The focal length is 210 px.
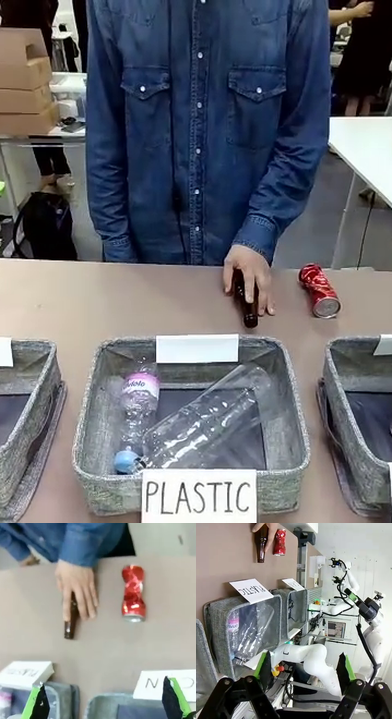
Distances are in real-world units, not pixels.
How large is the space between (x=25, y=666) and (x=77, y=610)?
19.4 centimetres

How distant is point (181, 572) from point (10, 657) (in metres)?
0.528

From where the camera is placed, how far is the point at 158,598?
50.1 cm

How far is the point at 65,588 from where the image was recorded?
516 mm

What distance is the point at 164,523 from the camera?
4.906 feet

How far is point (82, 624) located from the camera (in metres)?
0.545

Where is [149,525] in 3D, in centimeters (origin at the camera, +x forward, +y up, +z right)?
(153.0, 75.0, 39.6)

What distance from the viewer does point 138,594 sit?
18.73 inches

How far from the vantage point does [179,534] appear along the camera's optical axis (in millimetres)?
1432

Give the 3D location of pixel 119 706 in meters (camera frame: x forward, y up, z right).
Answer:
(0.449, -0.189, 0.048)

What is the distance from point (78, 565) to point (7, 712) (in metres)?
0.422

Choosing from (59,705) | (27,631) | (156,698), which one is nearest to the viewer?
(156,698)

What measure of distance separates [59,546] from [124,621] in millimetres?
280

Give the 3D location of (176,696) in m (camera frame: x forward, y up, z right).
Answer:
(0.112, -0.043, 0.046)

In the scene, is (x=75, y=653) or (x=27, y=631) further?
(x=27, y=631)

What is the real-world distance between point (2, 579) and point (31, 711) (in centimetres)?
68.3

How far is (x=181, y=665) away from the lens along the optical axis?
1.449 feet

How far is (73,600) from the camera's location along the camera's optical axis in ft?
1.730

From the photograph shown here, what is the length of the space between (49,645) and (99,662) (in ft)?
0.495

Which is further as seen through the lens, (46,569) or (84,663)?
(46,569)

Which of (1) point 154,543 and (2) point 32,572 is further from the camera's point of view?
(1) point 154,543

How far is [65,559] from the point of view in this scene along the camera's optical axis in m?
0.496

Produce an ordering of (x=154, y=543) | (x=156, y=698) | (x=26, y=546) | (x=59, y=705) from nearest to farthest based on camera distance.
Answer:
(x=156, y=698)
(x=59, y=705)
(x=26, y=546)
(x=154, y=543)
